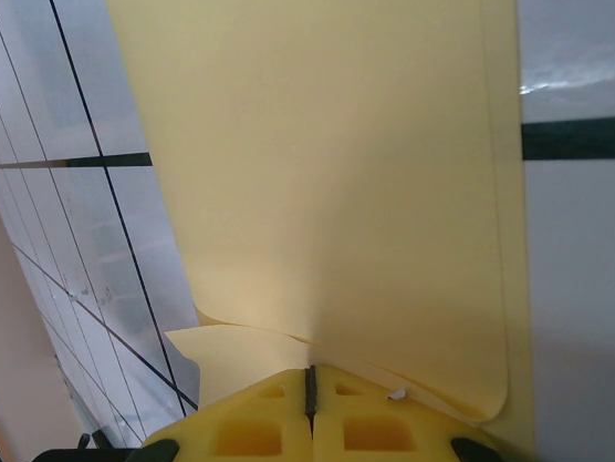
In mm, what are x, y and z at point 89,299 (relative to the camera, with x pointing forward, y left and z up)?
(277, 140, -44)

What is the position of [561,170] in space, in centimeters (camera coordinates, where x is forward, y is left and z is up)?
(4.5, -2.6, 0.6)

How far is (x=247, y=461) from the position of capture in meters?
0.058

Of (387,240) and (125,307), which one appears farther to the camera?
(125,307)

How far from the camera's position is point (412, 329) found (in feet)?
0.229

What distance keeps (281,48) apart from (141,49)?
0.173 ft

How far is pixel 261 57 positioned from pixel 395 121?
30 millimetres

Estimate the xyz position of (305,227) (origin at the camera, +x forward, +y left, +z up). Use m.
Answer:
(0.082, 0.000, 0.001)

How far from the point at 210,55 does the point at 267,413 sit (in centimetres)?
6.7

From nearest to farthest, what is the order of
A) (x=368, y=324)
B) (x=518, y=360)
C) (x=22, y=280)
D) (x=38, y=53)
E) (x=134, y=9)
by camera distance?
(x=518, y=360) → (x=368, y=324) → (x=134, y=9) → (x=38, y=53) → (x=22, y=280)

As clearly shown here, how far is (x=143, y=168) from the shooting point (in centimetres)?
13.2

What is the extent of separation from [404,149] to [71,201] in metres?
0.209

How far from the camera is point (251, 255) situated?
0.099 metres

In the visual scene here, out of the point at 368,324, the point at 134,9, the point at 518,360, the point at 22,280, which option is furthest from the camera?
the point at 22,280

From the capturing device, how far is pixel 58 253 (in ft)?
0.999

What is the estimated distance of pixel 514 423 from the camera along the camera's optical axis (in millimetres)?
61

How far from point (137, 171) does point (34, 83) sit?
0.342ft

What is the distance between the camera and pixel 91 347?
33.8 cm

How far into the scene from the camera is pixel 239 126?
86 mm

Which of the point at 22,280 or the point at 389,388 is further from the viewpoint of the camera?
the point at 22,280

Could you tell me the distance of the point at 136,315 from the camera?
0.648ft

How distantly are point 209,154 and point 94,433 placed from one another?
527 mm
